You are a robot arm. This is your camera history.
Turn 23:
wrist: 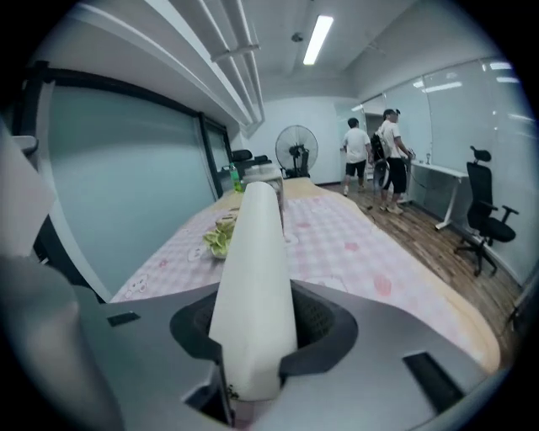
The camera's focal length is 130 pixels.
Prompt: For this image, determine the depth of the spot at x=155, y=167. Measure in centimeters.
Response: 74.0

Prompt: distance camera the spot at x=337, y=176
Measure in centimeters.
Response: 311.5

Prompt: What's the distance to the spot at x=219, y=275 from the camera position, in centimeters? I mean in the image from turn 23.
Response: 23.6

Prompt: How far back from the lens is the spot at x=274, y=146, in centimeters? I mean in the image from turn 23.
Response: 285.6

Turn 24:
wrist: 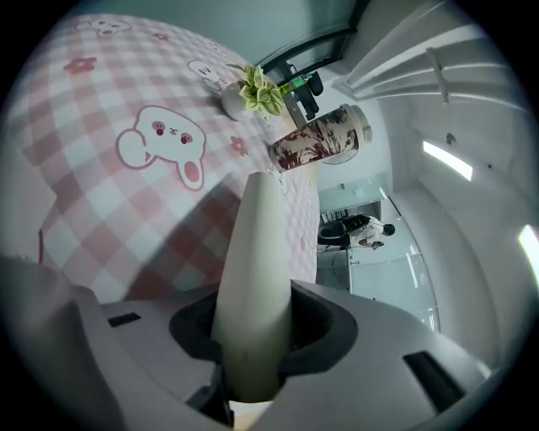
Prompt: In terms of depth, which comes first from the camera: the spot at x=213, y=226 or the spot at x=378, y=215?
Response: spot at x=213, y=226

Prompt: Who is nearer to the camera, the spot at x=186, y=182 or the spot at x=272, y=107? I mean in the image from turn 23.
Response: spot at x=186, y=182

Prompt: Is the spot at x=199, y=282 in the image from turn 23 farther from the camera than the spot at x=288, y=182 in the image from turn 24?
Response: Nope.

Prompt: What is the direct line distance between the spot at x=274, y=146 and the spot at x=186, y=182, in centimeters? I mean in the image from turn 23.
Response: 243.4

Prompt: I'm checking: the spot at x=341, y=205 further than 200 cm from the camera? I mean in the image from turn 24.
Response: Yep.

